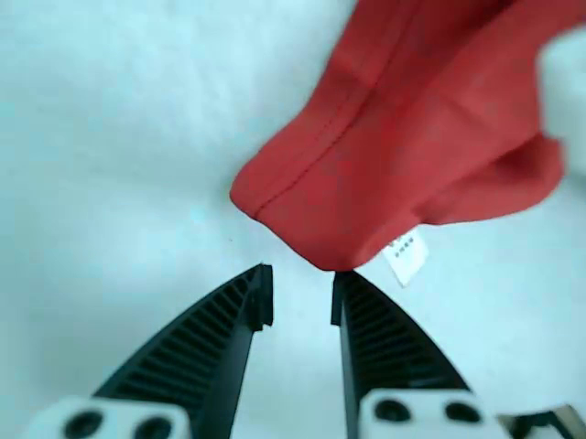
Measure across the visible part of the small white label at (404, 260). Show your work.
Real size: about 1.7 cm
Endpoints: (391, 268), (427, 247)
Size in pixels = sqrt((427 - 391)^2 + (268 - 247)^2) = 42 px
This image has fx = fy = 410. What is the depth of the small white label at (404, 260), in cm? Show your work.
Depth = focal length * real size / size in pixels = 410 * 1.7 / 42 = 16.6 cm
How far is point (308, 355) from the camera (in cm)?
19.4
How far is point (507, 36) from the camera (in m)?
0.130
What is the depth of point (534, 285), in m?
0.179
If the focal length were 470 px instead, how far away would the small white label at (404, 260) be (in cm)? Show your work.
Depth = focal length * real size / size in pixels = 470 * 1.7 / 42 = 19.0 cm
